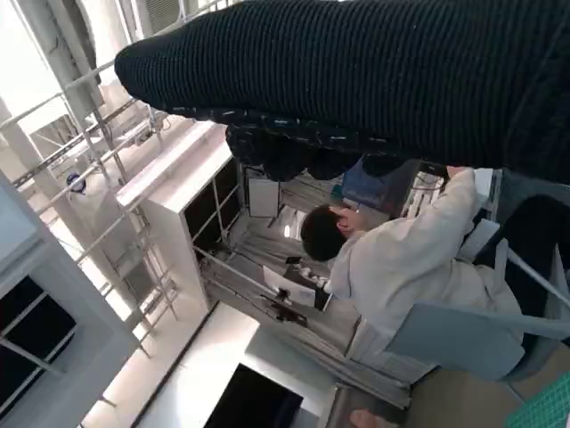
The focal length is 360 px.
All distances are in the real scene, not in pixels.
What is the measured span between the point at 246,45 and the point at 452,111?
41mm

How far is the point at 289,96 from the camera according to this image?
71mm

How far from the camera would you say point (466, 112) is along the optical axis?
60mm

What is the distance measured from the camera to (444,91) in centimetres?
6.0

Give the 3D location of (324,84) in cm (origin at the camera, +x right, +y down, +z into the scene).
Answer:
(0.8, -2.4, 6.8)

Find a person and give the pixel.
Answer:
(392, 259)

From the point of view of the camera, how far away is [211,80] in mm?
76

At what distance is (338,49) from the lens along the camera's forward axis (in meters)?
0.065

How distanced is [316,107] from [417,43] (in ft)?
0.067

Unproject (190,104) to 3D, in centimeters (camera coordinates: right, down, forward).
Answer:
(-2.1, -2.5, 8.2)

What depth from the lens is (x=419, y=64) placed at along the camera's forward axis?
0.199 ft

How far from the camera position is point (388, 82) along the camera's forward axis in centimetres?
6.4

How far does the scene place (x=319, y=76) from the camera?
0.067 meters

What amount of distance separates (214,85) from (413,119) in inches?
1.63
